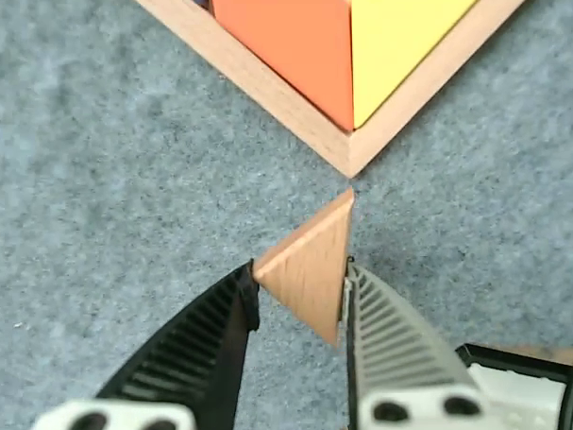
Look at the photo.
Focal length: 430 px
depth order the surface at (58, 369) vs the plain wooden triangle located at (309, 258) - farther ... The surface at (58, 369)
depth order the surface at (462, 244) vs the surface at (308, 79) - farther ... The surface at (462, 244)
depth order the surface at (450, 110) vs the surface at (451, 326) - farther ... The surface at (451, 326)
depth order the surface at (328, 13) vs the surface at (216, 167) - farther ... The surface at (216, 167)
